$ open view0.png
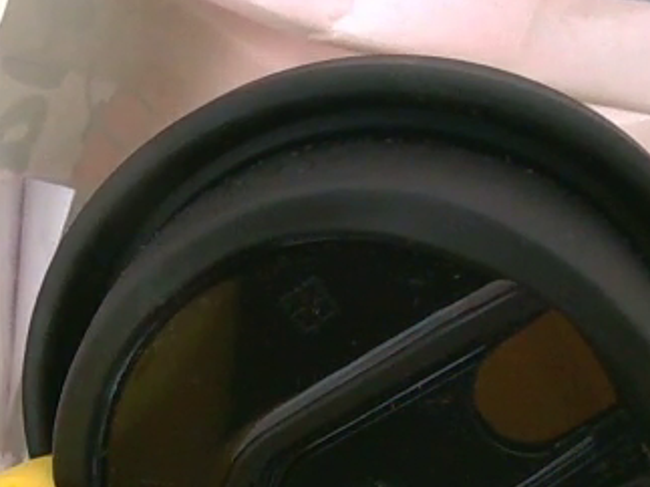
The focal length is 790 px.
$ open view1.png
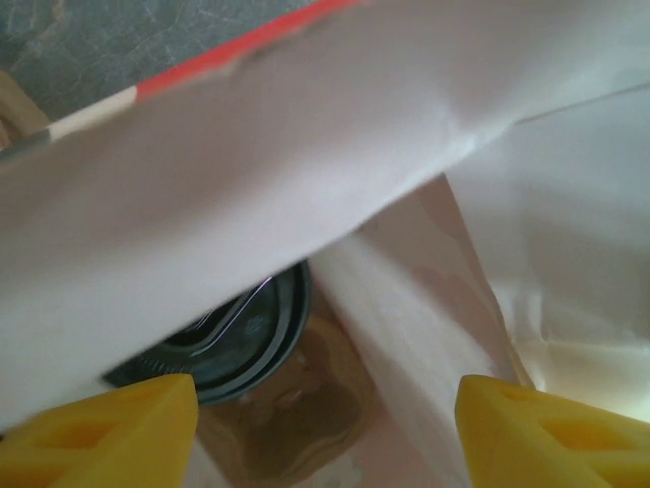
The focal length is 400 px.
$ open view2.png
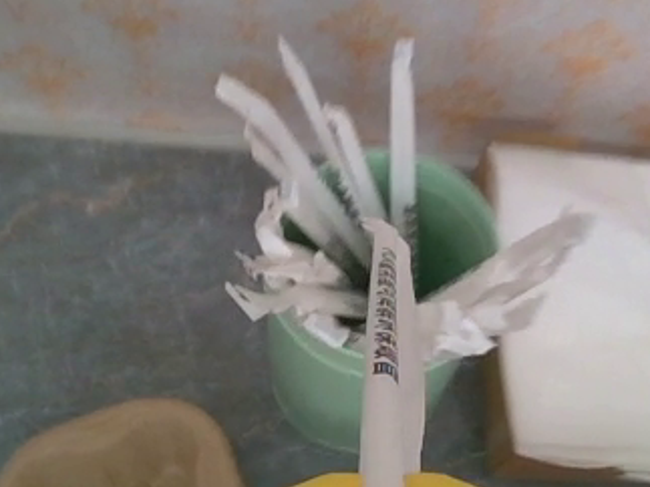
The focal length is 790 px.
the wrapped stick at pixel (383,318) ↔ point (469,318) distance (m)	0.149
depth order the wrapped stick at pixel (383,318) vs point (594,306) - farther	point (594,306)
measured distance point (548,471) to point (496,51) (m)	0.256
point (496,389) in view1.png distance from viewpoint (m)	0.080
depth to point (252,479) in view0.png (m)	0.084
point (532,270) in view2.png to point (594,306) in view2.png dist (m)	0.190
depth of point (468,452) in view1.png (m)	0.086
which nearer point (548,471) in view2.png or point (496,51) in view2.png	point (548,471) in view2.png
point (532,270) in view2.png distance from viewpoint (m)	0.292
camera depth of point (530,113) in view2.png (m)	0.546
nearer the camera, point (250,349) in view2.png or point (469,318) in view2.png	point (469,318) in view2.png
